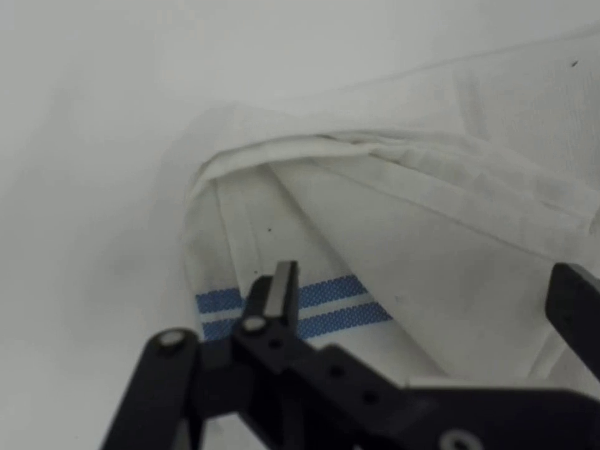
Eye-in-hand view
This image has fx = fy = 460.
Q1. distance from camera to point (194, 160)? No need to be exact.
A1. Approximately 228 mm

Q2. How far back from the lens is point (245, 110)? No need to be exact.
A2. Approximately 218 mm

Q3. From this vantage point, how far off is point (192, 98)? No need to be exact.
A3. Approximately 225 mm

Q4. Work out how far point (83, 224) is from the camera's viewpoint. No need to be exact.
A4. Approximately 244 mm

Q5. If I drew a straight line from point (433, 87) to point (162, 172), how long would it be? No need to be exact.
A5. Approximately 135 mm

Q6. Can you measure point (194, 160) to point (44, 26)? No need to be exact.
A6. Approximately 100 mm

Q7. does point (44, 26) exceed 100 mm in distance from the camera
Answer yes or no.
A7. Yes

